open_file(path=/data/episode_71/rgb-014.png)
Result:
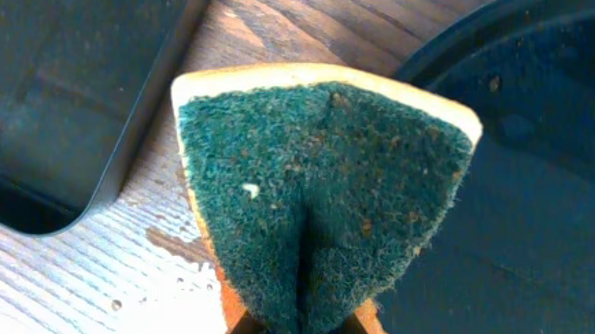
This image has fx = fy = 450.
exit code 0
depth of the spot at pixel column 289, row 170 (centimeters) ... 7
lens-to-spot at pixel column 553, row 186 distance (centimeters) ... 22
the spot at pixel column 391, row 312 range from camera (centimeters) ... 22
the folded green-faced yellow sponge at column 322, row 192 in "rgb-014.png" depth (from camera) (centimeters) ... 8
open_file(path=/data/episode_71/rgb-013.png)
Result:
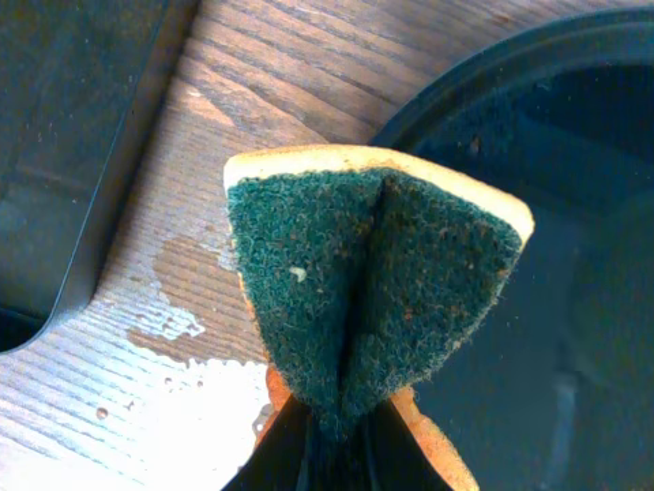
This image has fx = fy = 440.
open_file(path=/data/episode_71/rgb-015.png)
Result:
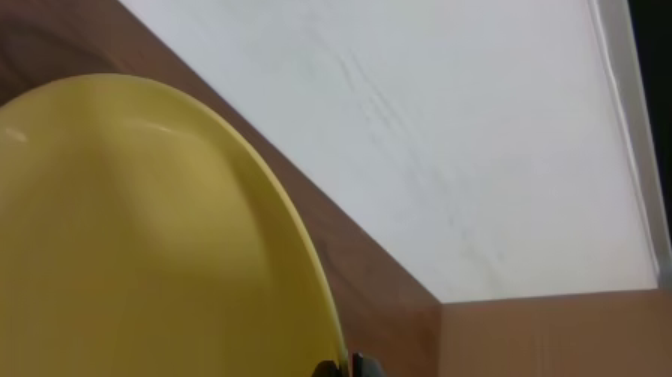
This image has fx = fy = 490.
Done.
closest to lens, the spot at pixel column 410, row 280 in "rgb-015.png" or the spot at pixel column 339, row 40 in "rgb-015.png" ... spot at pixel column 339, row 40 in "rgb-015.png"
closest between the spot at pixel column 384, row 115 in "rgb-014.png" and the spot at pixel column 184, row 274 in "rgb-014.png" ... spot at pixel column 384, row 115 in "rgb-014.png"
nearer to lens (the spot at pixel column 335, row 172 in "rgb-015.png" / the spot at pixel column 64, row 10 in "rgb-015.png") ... spot at pixel column 64, row 10 in "rgb-015.png"
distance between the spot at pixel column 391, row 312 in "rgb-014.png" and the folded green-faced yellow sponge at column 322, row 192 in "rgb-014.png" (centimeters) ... 17
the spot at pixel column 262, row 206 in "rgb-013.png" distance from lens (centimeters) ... 7
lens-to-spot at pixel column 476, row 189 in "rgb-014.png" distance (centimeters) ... 22
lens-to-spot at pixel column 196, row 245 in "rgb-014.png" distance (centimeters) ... 23
